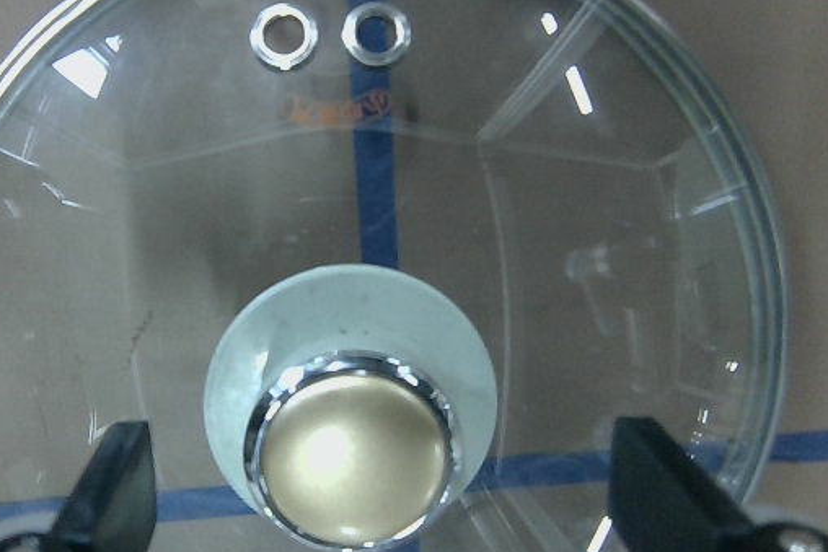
The beige knob at pixel (354, 446) lies at roughly 15 cm from the camera.
